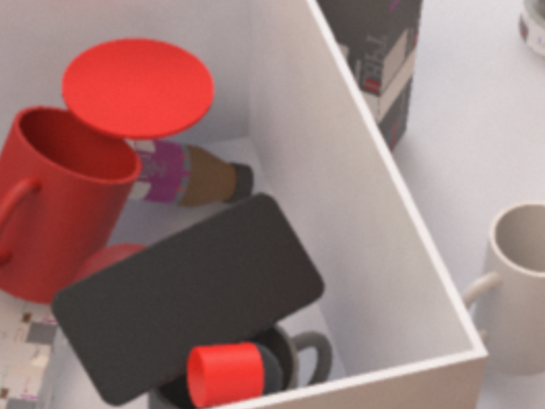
From the lens, pixel <151, 205> is about 1.118 m away.
Looking through the camera, pixel <182, 116> is about 0.984 m away.
The coaster at <137, 89> lies at roughly 0.999 m from the camera.
